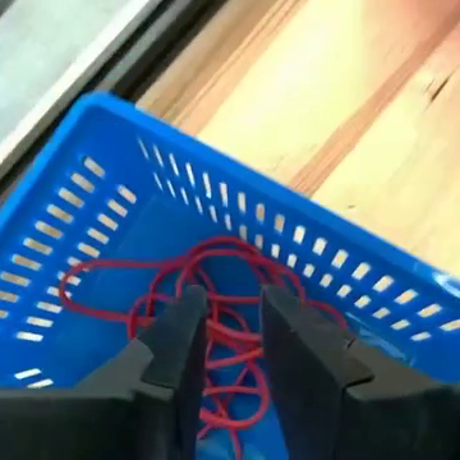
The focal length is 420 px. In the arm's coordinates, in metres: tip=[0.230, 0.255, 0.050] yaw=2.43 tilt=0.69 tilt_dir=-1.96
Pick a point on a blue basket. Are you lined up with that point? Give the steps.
Blue basket: pixel (129, 192)
Where the gripper would land if it went straight down: (262, 323)
Gap right in the image ≈ -0.050 m
Gap up in the image ≈ 0.053 m
Image right, in the arm's axes = (cos(yaw), sin(yaw)) = (cos(2.43), sin(2.43)) = (-0.757, 0.653)
Image up, in the arm's axes = (-sin(yaw), cos(yaw)) = (-0.653, -0.757)
Move = gap right * image right + gap up * image up = -0.050 * (-0.757, 0.653) + 0.053 * (-0.653, -0.757) = (0.003, -0.073) m
Goal = tip + move = (0.230, 0.255) + (0.003, -0.073) = (0.233, 0.182) m
Distance to move = sqrt(0.003^2 + (-0.073)^2) = 0.073 m
Lined up (within 0.02 m)? 0.073 >= 0.02, so no
